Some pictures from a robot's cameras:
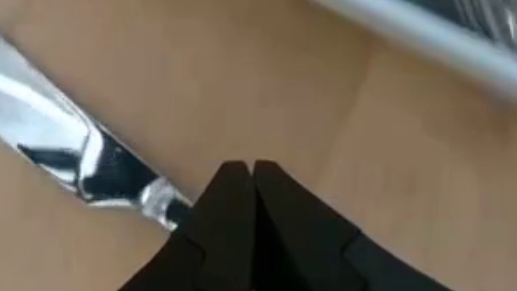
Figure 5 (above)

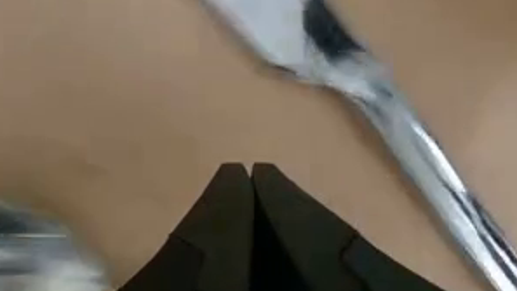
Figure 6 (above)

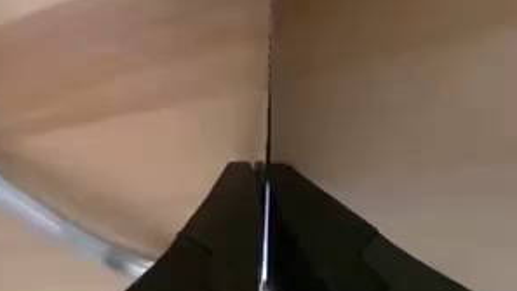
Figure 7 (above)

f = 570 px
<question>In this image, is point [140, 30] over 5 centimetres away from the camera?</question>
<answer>yes</answer>
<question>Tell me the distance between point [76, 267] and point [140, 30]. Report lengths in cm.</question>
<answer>6.6</answer>
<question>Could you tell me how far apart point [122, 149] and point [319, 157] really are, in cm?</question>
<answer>4.1</answer>
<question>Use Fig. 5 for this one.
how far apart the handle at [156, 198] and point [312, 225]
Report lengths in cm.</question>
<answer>8.7</answer>
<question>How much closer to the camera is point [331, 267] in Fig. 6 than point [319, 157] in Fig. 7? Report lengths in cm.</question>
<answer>4.1</answer>
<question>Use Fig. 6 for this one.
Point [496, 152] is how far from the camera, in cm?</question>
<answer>16.2</answer>
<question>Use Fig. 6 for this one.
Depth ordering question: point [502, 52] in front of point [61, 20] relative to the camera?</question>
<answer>no</answer>
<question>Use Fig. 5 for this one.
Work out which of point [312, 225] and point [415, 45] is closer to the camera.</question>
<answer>point [312, 225]</answer>
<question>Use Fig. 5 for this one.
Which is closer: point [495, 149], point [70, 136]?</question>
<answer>point [70, 136]</answer>
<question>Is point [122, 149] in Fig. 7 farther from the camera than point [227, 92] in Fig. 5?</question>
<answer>no</answer>
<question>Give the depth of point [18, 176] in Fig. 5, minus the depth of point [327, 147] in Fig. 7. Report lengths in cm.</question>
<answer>4.5</answer>
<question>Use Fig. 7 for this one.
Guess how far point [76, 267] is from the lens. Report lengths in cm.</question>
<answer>13.8</answer>
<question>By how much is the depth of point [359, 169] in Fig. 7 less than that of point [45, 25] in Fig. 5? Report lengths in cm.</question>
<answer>4.4</answer>
